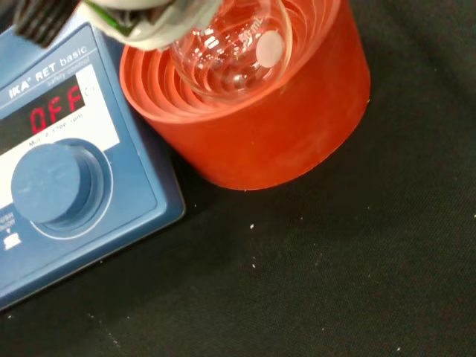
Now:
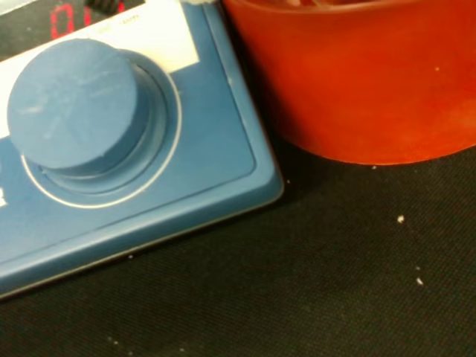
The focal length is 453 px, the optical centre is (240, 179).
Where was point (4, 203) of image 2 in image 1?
[20, 241]
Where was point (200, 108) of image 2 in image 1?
[122, 172]
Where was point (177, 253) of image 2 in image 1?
[129, 257]
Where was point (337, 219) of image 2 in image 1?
[220, 226]
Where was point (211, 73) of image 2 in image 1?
[127, 150]
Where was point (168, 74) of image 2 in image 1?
[103, 152]
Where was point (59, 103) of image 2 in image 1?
[39, 183]
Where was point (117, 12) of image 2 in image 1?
[70, 112]
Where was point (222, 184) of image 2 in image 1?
[138, 218]
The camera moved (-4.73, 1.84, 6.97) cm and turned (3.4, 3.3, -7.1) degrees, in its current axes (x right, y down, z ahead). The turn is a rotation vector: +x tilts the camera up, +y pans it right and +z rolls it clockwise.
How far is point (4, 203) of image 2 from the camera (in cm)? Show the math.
Same point in image 1: (20, 241)
Lens distortion: small
Without the rotation = (20, 241) rotated by (-3.4, -3.3, 7.1) degrees = (-23, 240)
Disparity in y = 240 − 203 = 37 px
Pixels from centre = 240 − 179 = 61 px
Depth = (focal length × move down − pixels from centre × move ahead) ÷ disparity = (453 × 1.84 − 61 × 6.97) ÷ 37 = (833.52 − 425.17) ÷ 37 = 408.35 ÷ 37 = 11.0 cm
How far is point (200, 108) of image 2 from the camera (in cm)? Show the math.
Same point in image 1: (122, 172)
Lens distortion: small
Without the rotation = (122, 172) rotated by (-3.4, -3.3, 7.1) degrees = (94, 183)
Disparity in x = 94 − 200 = -106 px
Pixels from centre = 94 − 240 = -146 px
Depth = (focal length × move right − pixels from centre × move ahead) ÷ disparity = (453 × (-4.73) − (-146) × 6.97) ÷ (-106) = (-2142.69 − (-1017.62)) ÷ (-106) = -1125.07 ÷ (-106) = 10.6 cm
